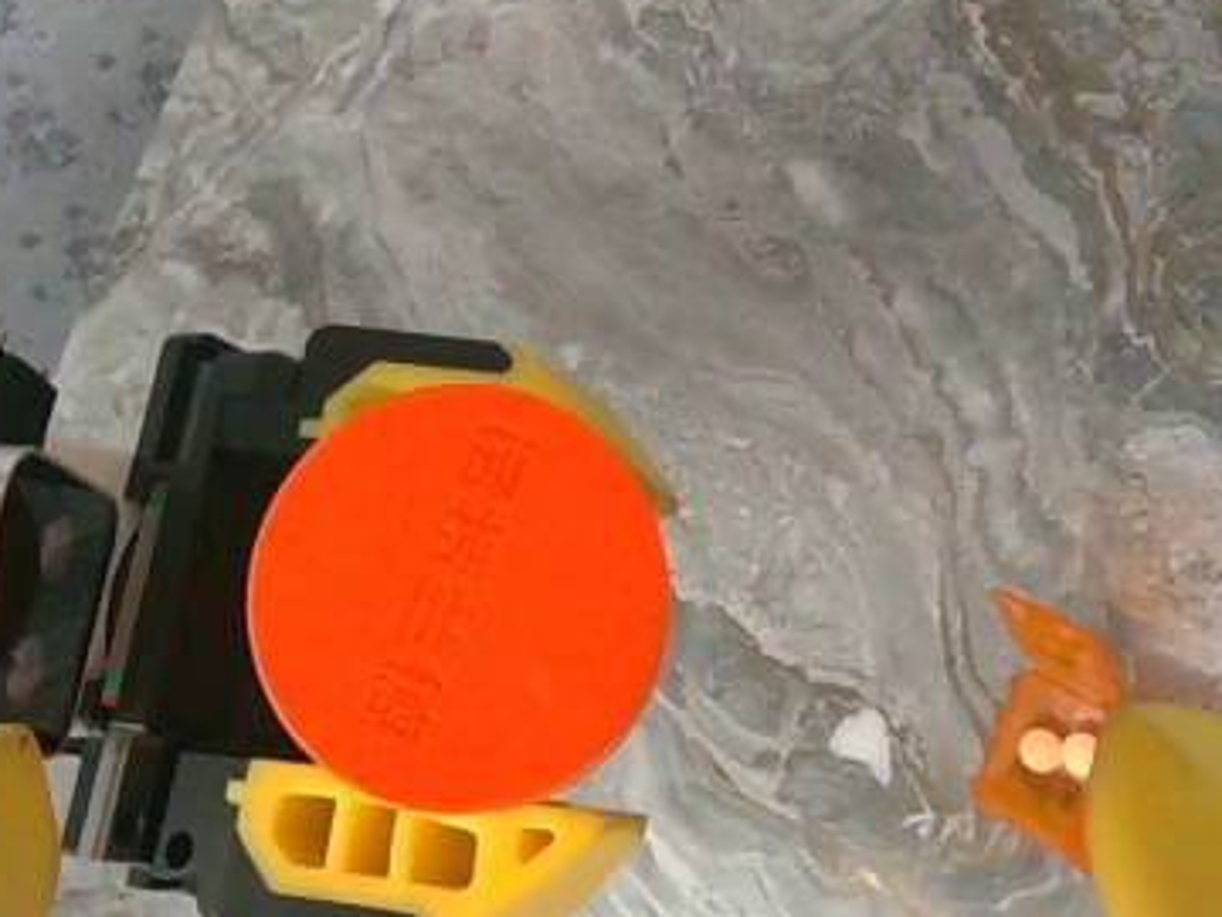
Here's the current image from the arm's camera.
In the camera image, which way should you not move to go from the white fleck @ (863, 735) toward the orange round cap @ (456, 572), left or right?

right

A curtain drawn sideways across the camera's view hides the orange round cap @ (456, 572) sooner than the white fleck. Was it drawn from the left or right?

left

